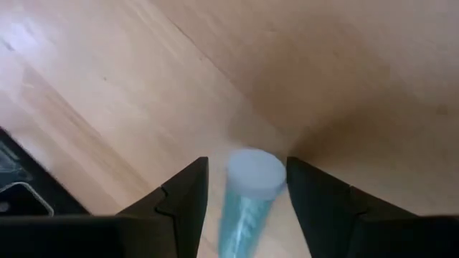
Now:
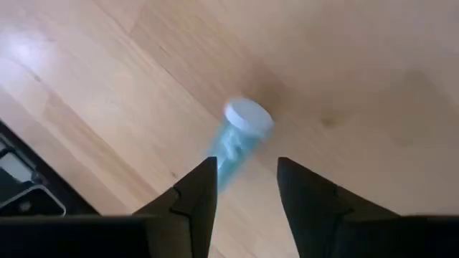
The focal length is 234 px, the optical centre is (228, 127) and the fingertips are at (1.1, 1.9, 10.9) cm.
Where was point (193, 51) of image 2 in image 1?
out of view
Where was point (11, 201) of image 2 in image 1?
out of view
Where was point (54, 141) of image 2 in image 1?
[37, 129]
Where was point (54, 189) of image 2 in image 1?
[38, 187]
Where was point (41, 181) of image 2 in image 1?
[25, 177]
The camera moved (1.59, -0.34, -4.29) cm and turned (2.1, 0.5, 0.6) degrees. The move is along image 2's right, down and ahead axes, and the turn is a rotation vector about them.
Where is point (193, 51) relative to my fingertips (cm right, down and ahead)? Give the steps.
Match in image 1: out of view, so can't triangulate
Estimated depth ~ 14.2 cm
Right of the camera = (x - centre x) * depth / focal length = (193 - 228) * 14.2 / 234 = -2.1 cm
Down from the camera = (y - centre y) * depth / focal length = (51 - 127) * 14.2 / 234 = -4.6 cm
From the fingertips = (right, down, depth) - fingertips = (-2.1, -4.6, 14.2) - (1.1, 1.9, 10.9) = (-3.2, -6.5, 3.3) cm
Between the fingers? no
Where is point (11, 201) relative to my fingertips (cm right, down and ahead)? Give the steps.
Match in image 1: out of view, so can't triangulate
Estimated depth ~ 22.0 cm
Right of the camera ~ -20.7 cm
Down from the camera ~ 7.1 cm
From the fingertips = (right, down, depth) - fingertips = (-20.7, 7.1, 22.0) - (1.1, 1.9, 10.9) = (-21.8, 5.2, 11.1) cm
Between the fingers? no
